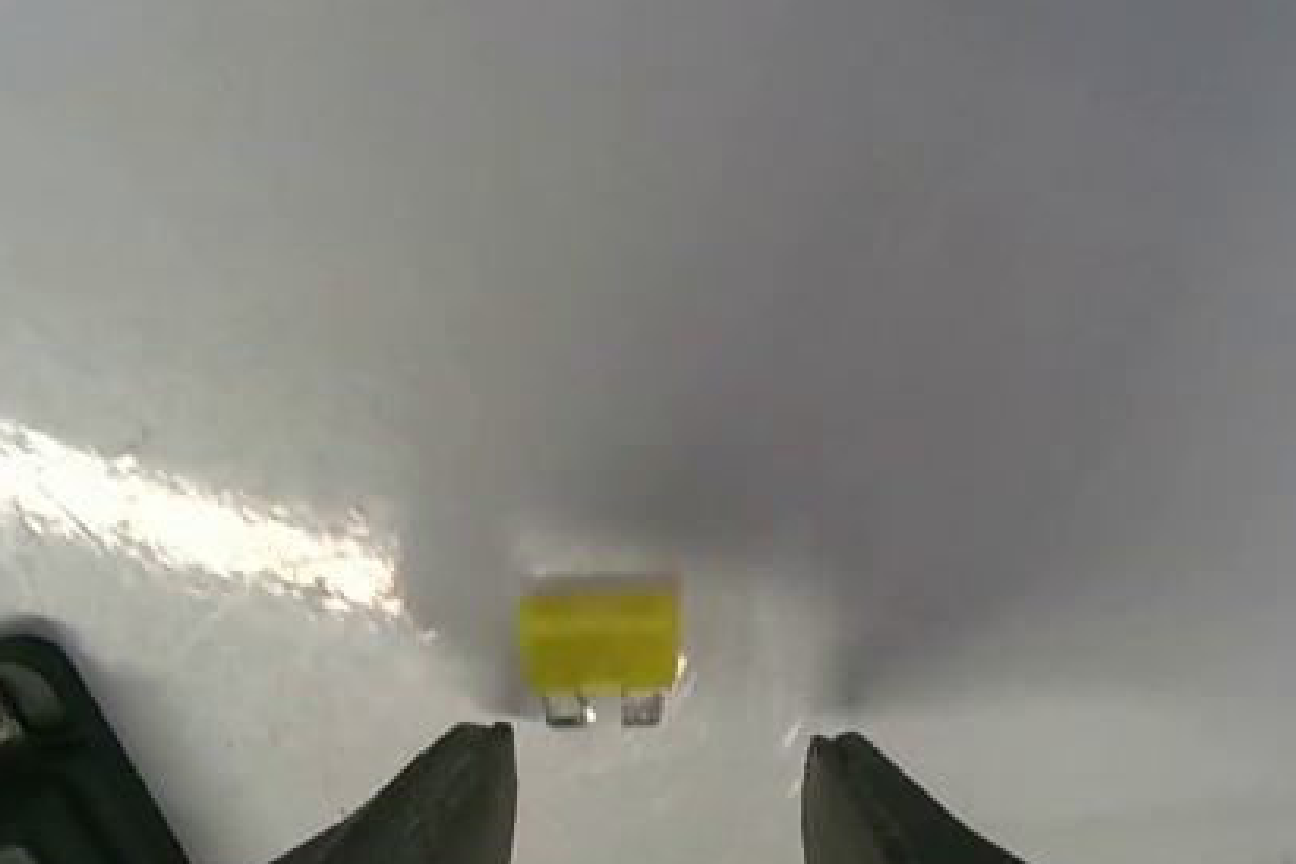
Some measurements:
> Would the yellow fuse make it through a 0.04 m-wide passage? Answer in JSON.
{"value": true}
